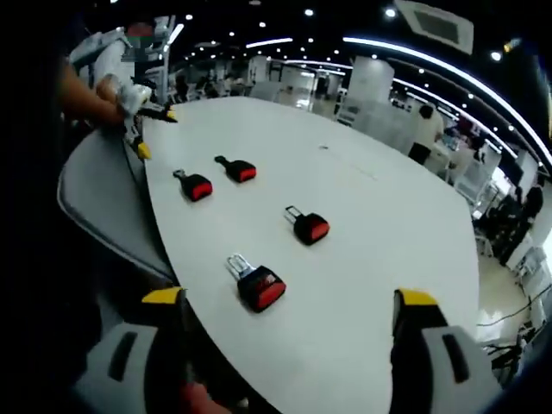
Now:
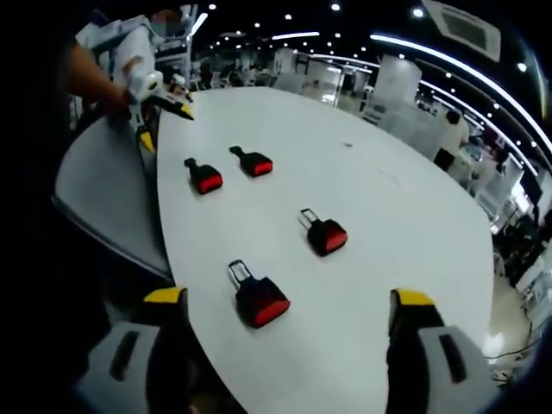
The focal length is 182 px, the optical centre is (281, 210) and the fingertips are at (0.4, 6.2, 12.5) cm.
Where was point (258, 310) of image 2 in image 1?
[258, 295]
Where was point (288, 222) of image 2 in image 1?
[275, 219]
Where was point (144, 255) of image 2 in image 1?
[147, 257]
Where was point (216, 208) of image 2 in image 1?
[208, 213]
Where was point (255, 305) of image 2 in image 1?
[255, 291]
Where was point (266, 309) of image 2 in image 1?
[265, 294]
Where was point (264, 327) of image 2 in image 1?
[265, 310]
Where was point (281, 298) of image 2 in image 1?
[278, 283]
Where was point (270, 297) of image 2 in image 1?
[268, 283]
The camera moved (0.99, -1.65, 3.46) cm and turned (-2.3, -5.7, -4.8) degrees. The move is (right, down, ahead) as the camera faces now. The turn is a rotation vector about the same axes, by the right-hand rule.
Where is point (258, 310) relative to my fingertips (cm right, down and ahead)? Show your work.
In image 1: (258, 295)
Lens distortion: too large to triangulate
Estimated depth ~ 17.1 cm
Right of the camera ~ -2.5 cm
Down from the camera ~ 10.5 cm
Offset = (right, down, depth) - fingertips = (-2.5, 10.5, 17.1) - (0.4, 6.2, 12.5) = (-2.9, 4.3, 4.6) cm
Would closing now pinch that exact spot? no
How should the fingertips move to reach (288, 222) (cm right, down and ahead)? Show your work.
In image 1: (275, 219)
Lens distortion: small
Corrected for the turn = (275, 219) rotated by (2.3, 5.7, 4.8) degrees = (293, 212)
Disparity in y = 212 - 222 = -10 px
Pixels from centre = 212 - 210 = 2 px
Depth = (focal length * move down - pixels from centre * move ahead) / disparity = (182 * (-1.65) - 2 * 3.46) / (-10) = (-300.3 - 6.92) / (-10) = -307.22 / (-10) = 30.7 cm
Right of the camera = (x - centre x) * depth / focal length = (288 - 281) * 30.7 / 182 = 1.2 cm
Down from the camera = (y - centre y) * depth / focal length = (222 - 210) * 30.7 / 182 = 2.0 cm
Offset = (right, down, depth) - fingertips = (1.2, 2.0, 30.7) - (0.4, 6.2, 12.5) = (0.8, -4.2, 18.2) cm
Would closing now pinch that exact spot? no
